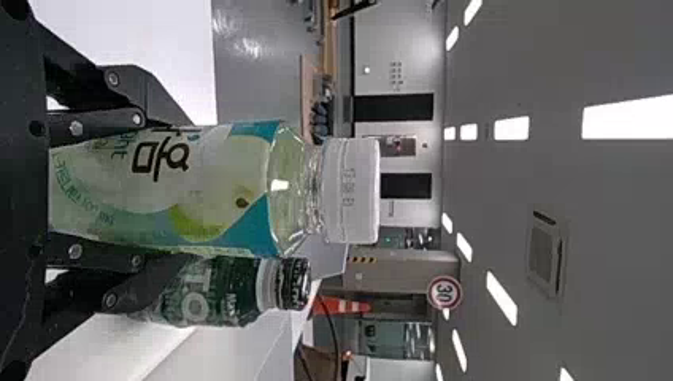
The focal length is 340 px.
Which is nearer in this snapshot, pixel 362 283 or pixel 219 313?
pixel 219 313

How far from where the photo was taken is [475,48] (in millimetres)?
6882

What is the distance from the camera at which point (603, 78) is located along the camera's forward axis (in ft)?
9.182

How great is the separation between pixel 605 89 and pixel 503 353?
3.892 meters

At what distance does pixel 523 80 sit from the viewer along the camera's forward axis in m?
4.519

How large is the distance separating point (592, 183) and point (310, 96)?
3.330 metres

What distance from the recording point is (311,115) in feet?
14.986

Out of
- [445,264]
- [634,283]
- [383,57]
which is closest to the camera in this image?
[634,283]

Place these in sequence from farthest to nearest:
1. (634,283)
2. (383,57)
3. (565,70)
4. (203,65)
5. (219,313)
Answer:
(383,57), (565,70), (634,283), (203,65), (219,313)

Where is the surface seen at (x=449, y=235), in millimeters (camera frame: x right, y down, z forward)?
(3046, 1256, 9249)

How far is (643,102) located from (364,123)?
8847 mm

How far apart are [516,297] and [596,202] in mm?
2174

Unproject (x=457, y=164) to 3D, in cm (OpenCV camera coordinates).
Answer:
(295.7, -61.1, 839.1)

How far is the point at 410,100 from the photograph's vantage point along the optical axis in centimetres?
1055.1

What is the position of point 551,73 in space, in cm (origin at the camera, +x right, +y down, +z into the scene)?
(234.7, -126.5, 372.3)

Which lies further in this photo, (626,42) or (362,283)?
(362,283)

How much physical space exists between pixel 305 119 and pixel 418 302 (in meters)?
9.025

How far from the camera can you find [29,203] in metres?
0.101

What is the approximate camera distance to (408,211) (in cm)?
1102.0

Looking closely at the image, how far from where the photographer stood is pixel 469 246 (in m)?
7.138

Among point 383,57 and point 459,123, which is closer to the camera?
point 459,123

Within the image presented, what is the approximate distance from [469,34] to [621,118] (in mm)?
5837

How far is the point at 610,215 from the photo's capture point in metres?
2.649
